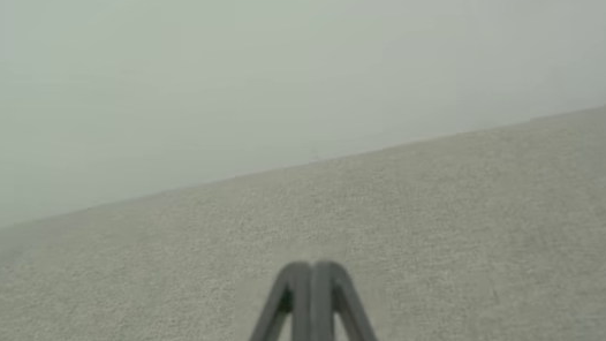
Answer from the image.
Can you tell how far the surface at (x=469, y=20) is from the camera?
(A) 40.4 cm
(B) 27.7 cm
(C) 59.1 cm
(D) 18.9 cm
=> (C) 59.1 cm
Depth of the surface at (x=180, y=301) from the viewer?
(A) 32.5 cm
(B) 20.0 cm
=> (A) 32.5 cm
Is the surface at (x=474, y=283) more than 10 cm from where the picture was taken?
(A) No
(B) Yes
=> (B) Yes
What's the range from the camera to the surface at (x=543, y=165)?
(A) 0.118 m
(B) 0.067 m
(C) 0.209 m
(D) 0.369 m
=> (D) 0.369 m
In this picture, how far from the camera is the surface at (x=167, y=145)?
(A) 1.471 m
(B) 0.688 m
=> (B) 0.688 m
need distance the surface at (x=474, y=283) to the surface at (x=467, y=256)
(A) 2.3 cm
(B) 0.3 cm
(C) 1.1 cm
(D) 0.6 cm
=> (A) 2.3 cm
